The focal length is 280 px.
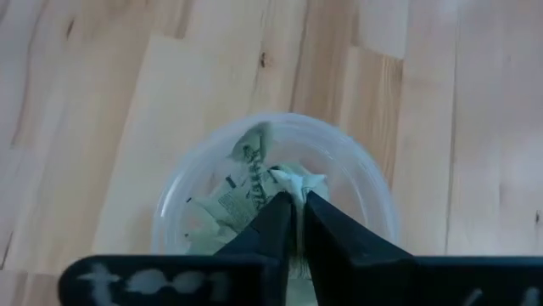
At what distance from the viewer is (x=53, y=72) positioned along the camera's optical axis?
15.8 cm

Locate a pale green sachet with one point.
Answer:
[296, 184]

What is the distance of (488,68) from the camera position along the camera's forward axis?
0.708ft

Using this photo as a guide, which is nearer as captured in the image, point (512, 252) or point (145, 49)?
point (145, 49)

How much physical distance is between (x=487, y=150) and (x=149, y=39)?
0.25m

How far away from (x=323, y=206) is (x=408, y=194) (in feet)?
0.41

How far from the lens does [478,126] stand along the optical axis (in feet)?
0.68

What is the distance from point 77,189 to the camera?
5.96 inches

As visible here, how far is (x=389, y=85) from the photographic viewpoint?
0.20 meters

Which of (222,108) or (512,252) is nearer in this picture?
(222,108)

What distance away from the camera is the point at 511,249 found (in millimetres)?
196

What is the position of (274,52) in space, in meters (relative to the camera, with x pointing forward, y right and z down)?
(0.185, 0.001, -0.070)

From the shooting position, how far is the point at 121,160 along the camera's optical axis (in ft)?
0.52

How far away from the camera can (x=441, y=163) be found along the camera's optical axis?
0.20 metres

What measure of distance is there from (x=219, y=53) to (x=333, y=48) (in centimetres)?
8.0

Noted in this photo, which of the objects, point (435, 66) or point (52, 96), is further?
point (435, 66)

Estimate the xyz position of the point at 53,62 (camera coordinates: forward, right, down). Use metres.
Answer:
(0.159, -0.128, -0.055)

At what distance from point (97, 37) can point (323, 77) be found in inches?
5.70

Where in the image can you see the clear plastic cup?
[356, 170]
